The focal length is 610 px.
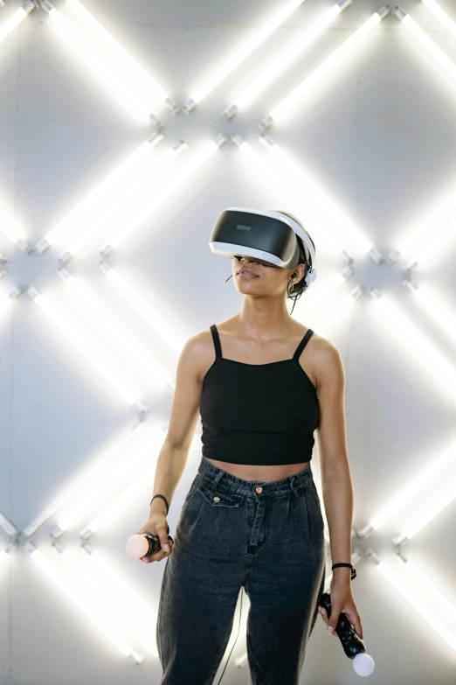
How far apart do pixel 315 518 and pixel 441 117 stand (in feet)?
4.65

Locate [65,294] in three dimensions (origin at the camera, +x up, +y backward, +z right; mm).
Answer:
(166, -2119, -562)

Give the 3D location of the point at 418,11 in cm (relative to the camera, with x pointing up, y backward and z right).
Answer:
(111, -206, 64)

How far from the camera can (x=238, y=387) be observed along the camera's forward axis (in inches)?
57.6

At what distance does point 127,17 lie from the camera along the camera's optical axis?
2.08 meters

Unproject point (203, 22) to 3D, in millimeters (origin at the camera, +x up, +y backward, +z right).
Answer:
(1078, -2070, -81)

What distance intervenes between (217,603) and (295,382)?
54 cm

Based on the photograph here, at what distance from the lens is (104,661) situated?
215cm

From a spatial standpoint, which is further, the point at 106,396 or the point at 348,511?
the point at 106,396

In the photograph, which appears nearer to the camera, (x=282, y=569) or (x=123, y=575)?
(x=282, y=569)

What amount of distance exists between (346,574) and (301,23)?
5.65ft

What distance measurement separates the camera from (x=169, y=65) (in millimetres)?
2080

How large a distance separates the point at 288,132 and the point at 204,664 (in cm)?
162

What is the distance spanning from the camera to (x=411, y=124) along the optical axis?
208 cm

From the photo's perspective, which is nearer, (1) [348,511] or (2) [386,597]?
(1) [348,511]

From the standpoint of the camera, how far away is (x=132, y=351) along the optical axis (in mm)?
2088

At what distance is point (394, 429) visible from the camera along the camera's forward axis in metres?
2.11

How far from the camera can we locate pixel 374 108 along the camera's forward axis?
6.82 ft

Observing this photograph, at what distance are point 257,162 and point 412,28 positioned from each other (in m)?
0.67

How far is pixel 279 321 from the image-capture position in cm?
156

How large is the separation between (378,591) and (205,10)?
2.07 m
